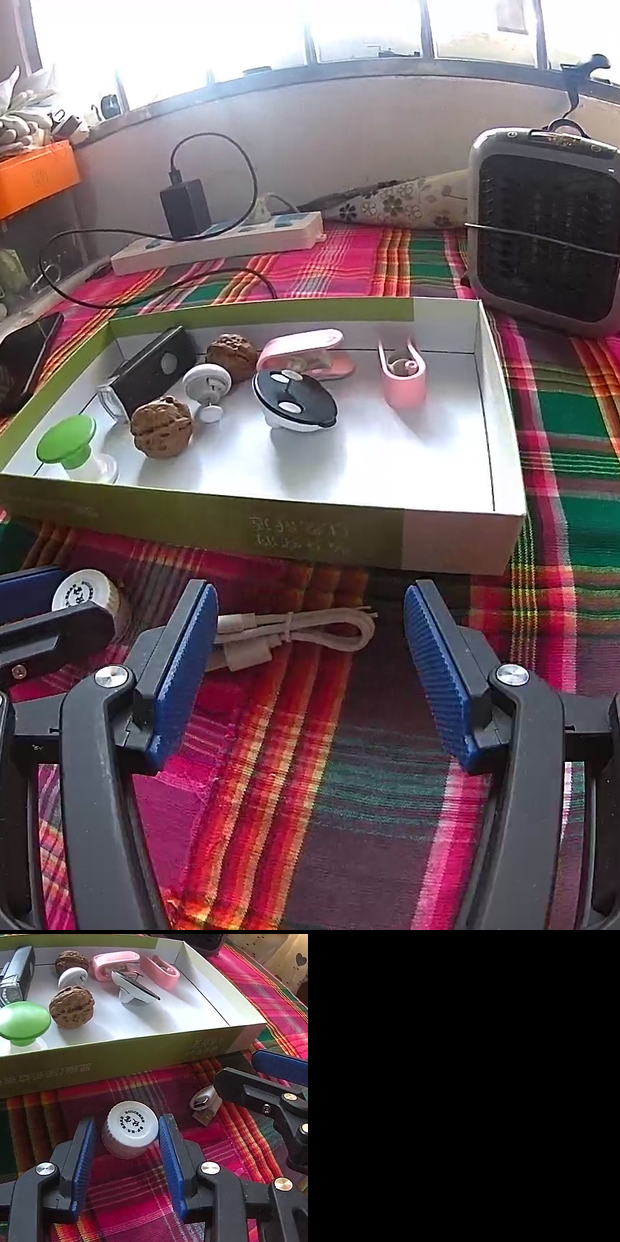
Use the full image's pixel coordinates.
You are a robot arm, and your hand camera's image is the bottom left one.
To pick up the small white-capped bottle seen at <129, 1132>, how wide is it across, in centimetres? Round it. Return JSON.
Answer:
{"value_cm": 3}
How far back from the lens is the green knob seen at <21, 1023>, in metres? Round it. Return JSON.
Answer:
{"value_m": 0.12}
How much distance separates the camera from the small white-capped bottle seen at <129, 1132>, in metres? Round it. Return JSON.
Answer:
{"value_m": 0.12}
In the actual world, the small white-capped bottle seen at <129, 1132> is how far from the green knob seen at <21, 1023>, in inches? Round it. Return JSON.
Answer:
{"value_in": 3}
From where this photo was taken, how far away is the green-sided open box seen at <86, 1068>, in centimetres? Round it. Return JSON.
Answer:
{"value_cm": 13}
